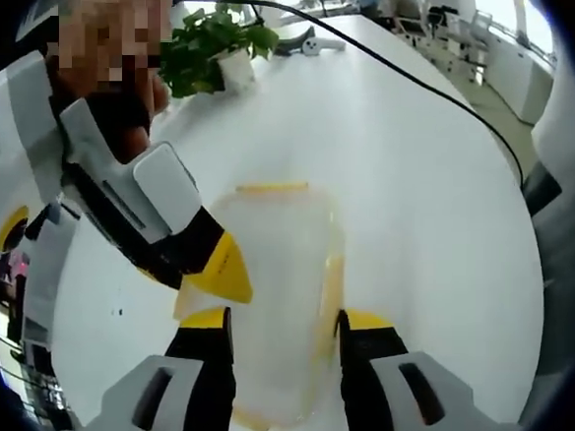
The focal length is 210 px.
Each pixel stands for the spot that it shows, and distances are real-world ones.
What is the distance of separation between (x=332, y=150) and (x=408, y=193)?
0.373ft

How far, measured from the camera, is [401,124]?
0.250m

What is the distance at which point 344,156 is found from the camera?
25.0cm

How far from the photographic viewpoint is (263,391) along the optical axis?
0.460 ft

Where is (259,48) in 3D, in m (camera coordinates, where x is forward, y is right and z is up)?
(0.400, -0.069, 0.421)

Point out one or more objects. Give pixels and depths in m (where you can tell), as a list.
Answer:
- potted plant [211,45]: 0.324 m
- black cable [407,74]
- white table [407,173]: 0.210 m
- clear plastic container [283,262]

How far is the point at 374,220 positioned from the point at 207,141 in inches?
13.43

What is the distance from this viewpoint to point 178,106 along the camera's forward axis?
0.607 meters

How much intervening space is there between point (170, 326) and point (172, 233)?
21.1 centimetres

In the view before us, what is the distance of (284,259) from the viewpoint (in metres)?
0.205

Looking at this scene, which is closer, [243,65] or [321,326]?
[321,326]

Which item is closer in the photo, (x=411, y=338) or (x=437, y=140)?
(x=411, y=338)

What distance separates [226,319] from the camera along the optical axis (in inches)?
3.79

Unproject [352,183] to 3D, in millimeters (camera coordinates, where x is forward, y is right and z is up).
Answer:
(226, 74, 36)

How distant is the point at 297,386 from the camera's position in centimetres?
13.7

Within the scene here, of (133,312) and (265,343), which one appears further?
(133,312)

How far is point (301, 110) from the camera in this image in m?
0.331

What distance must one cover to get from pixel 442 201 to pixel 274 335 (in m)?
0.218
